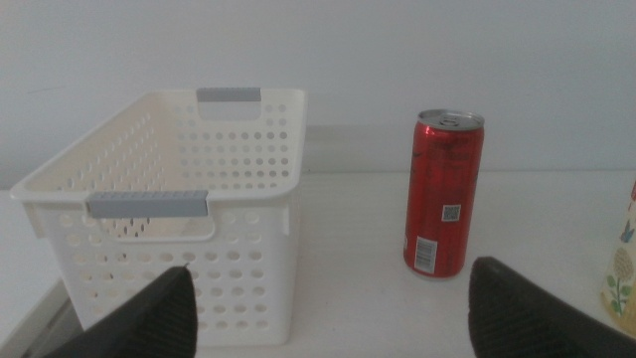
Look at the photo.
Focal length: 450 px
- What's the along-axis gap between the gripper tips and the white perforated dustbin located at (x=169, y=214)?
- Close to 14.3 cm.
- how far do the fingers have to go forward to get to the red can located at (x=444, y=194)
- 23.3 cm in the pointing direction.
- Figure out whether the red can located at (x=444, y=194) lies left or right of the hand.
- Right for the red can located at (x=444, y=194).
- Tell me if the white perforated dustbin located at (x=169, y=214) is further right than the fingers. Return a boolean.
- False
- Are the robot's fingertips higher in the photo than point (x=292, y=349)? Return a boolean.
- True.
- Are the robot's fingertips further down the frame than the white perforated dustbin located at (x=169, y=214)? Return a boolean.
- True.
